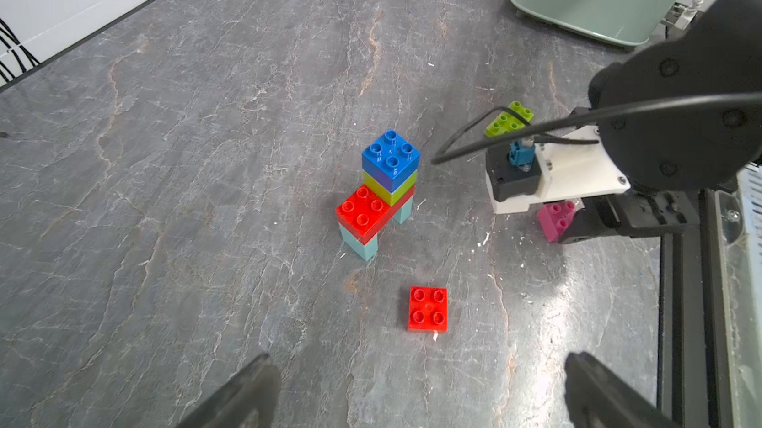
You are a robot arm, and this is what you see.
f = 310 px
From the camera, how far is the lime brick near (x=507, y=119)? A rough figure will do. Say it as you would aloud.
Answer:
Fifteen inches
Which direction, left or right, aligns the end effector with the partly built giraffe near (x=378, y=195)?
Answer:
Left
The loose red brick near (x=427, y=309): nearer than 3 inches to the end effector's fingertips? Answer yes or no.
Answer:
No
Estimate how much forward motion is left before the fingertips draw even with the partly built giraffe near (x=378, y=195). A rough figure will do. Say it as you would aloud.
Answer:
Six inches
